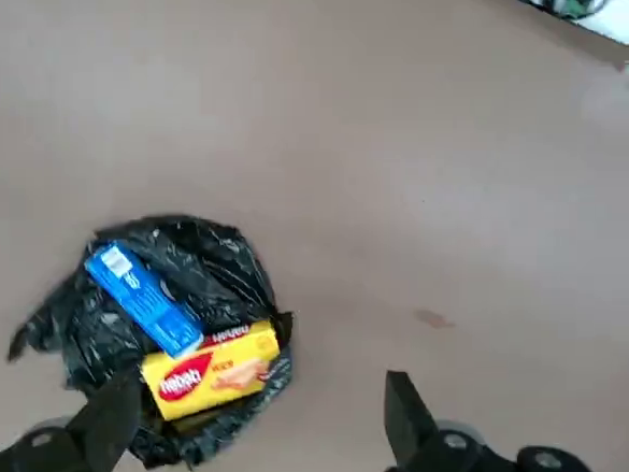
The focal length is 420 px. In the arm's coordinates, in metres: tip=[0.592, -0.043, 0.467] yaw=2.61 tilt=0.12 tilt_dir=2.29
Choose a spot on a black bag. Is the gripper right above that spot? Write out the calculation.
Black bag: pixel (210, 269)
Going straight down, the gripper lands at: (251, 226)
Error right in the image ≈ -0.060 m
Error up in the image ≈ -0.056 m
Image right, in the arm's axes = (cos(yaw), sin(yaw)) = (cos(2.61), sin(2.61)) = (-0.862, 0.507)
Image up, in the arm's axes = (-sin(yaw), cos(yaw)) = (-0.507, -0.862)
Move = error right * image right + error up * image up = -0.060 * (-0.862, 0.507) + (-0.056) * (-0.507, -0.862) = (0.080, 0.018) m
Target = tip + move = (0.592, -0.043) + (0.080, 0.018) = (0.672, -0.025) m
Length of the move = sqrt(0.080^2 + 0.018^2) = 0.082 m
Lined up (within 0.02 m)? 0.082 >= 0.02, so no
